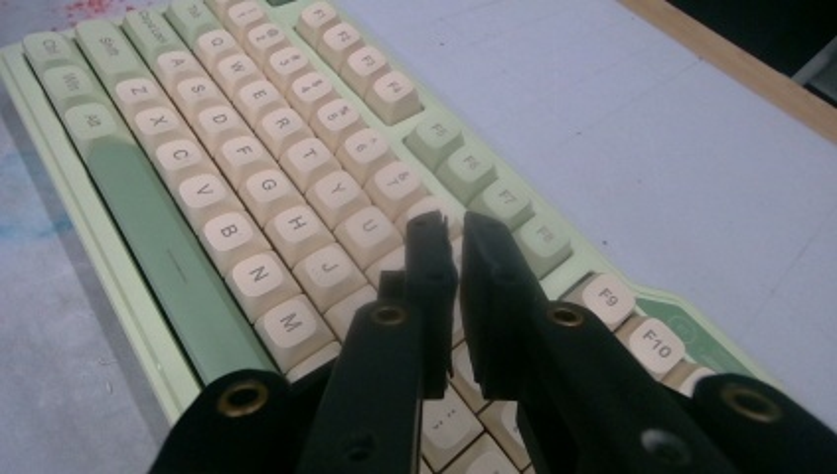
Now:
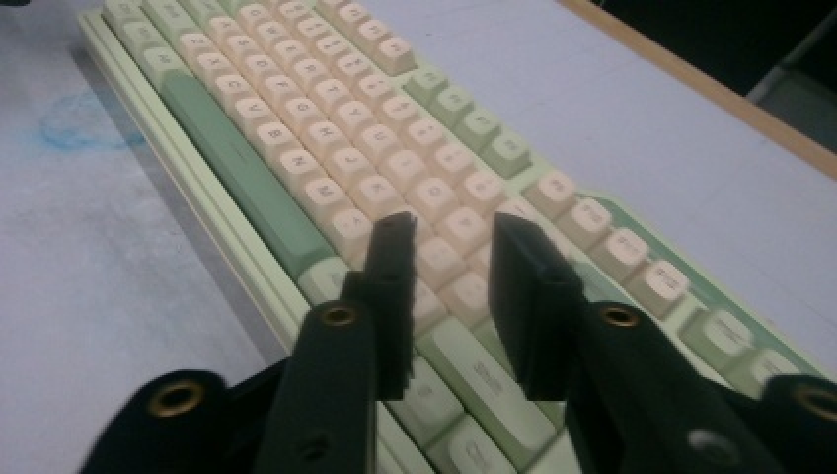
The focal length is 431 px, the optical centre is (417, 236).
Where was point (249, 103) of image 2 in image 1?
[199, 184]
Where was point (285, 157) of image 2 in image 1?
[239, 269]
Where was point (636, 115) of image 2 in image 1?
[698, 143]
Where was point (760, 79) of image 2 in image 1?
[822, 48]
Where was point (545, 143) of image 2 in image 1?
[586, 191]
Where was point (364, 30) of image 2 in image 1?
[355, 63]
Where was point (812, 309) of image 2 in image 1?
out of view
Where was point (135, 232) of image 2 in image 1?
[52, 364]
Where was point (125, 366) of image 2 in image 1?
out of view
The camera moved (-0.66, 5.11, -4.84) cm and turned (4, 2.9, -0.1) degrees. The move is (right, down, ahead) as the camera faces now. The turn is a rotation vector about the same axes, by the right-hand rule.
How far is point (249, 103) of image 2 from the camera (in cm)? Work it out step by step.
In image 1: (199, 184)
Lens distortion: small
Corrected for the turn = (199, 184) rotated by (-4, -2.9, 0.1) degrees = (172, 213)
Parallax in y = 213 - 103 = 110 px
Pixels from centre = 213 - 236 = -23 px
Depth = (focal length * move down - pixels from centre * move ahead) / parallax = (431 * 5.11 - (-23) * (-4.84)) / 110 = (2202.41 - 111.32) / 110 = 2091.09 / 110 = 19.0 cm
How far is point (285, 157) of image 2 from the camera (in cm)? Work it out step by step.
In image 1: (239, 269)
Lens distortion: small
Corrected for the turn = (239, 269) rotated by (-4, -2.9, 0.1) degrees = (211, 300)
Parallax in y = 300 - 157 = 143 px
Pixels from centre = 300 - 236 = 64 px
Depth = (focal length * move down - pixels from centre * move ahead) / parallax = (431 * 5.11 - 64 * (-4.84)) / 143 = (2202.41 - (-309.76)) / 143 = 2512.17 / 143 = 17.6 cm
